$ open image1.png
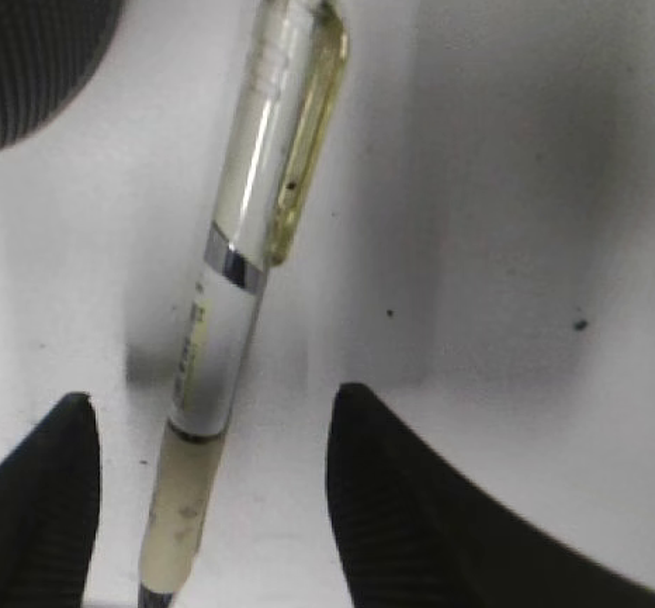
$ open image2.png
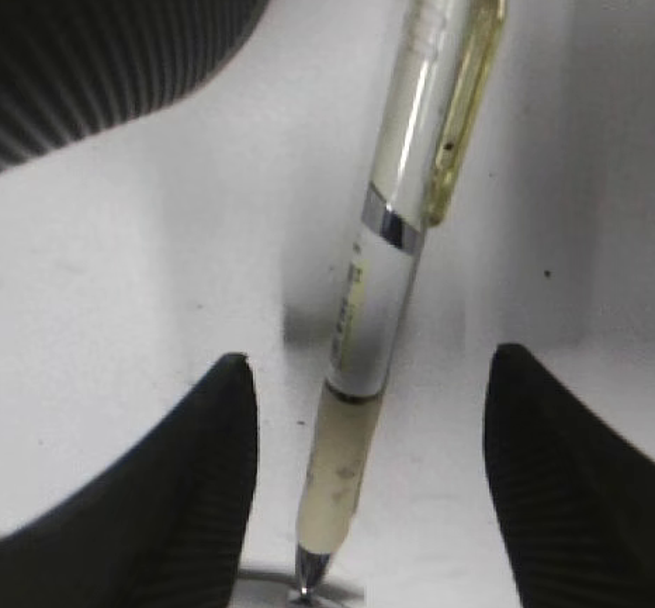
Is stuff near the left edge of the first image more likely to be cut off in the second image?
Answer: no
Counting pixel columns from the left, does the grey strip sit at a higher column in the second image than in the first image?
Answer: yes
